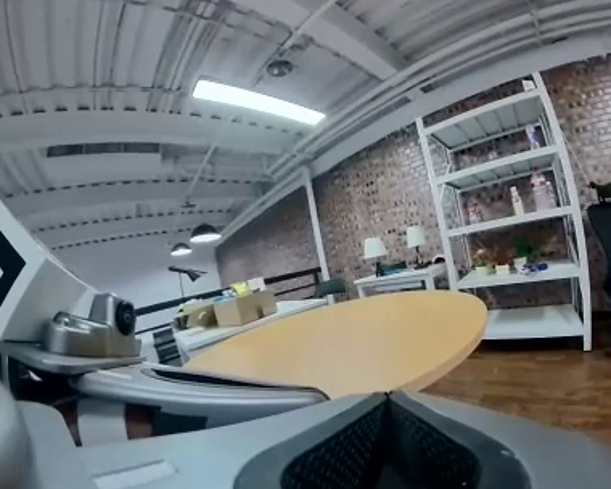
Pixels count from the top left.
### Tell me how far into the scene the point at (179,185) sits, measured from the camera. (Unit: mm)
around 4440 millimetres

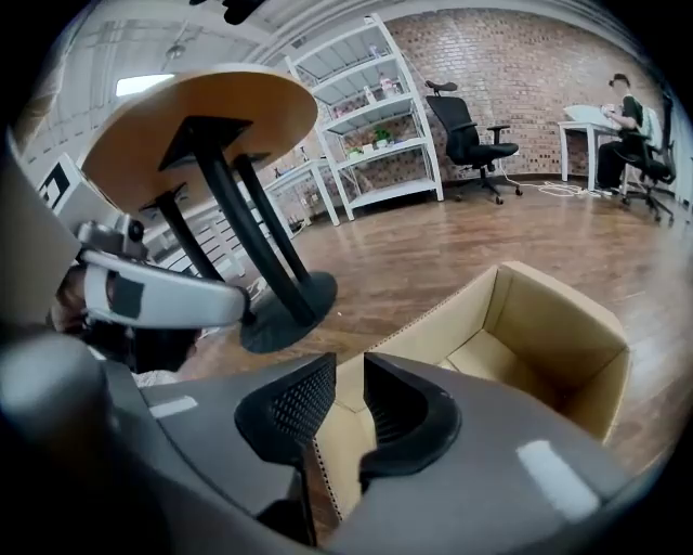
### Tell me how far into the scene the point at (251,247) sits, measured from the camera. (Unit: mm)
around 439 millimetres

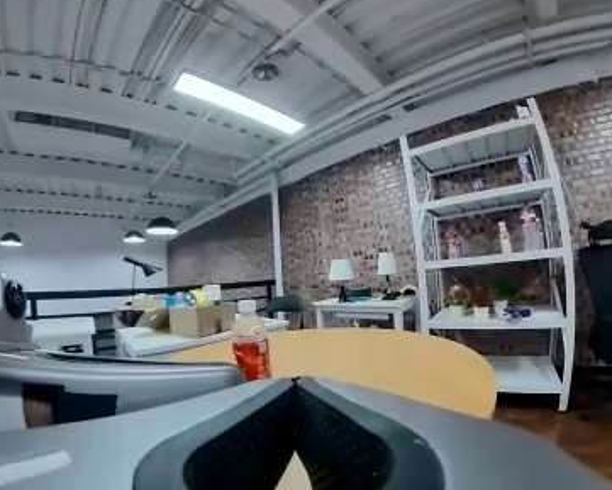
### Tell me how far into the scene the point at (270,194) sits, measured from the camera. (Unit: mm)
around 4007 millimetres

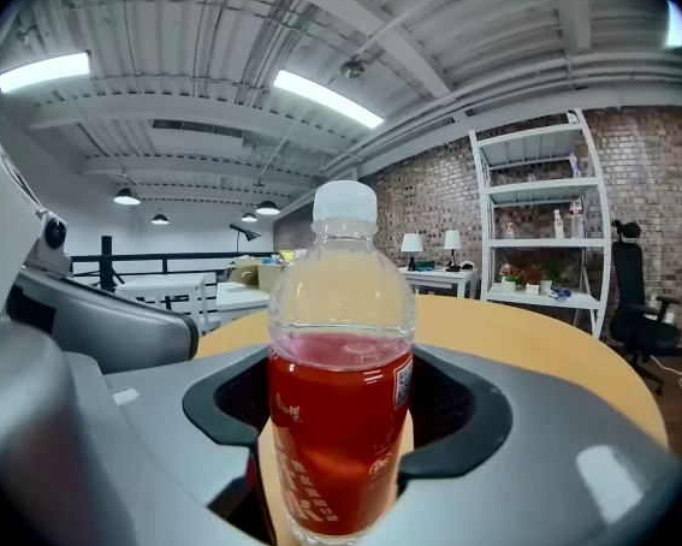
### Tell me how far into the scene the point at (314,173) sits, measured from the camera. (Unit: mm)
around 3880 millimetres

